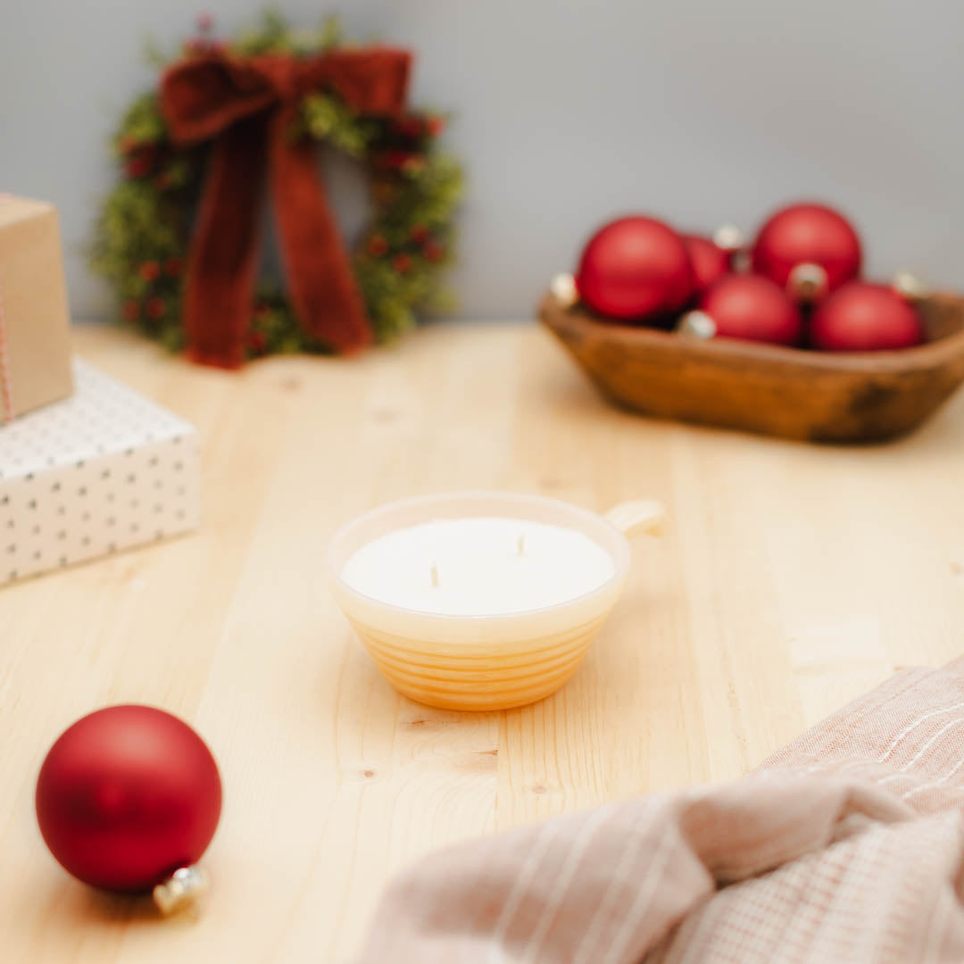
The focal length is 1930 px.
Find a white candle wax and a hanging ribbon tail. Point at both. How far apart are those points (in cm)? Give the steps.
White candle wax: at (478, 567), depth ≈ 78.7 cm
Hanging ribbon tail: at (313, 245), depth ≈ 110.8 cm
Gap across the image ≈ 19.6 cm
Depth gap = 110.8 - 78.7 = 32.1 cm
Distance = √(gap across the image² + depth gap²) = √(19.6² + 32.1²) = 37.6 cm
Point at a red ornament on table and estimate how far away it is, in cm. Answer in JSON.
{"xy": [130, 800], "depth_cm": 68.4}
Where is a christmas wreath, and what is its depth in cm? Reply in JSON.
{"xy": [228, 173], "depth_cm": 110.6}
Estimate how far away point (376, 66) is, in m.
1.07
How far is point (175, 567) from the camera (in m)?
0.89
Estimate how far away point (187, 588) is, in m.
0.87
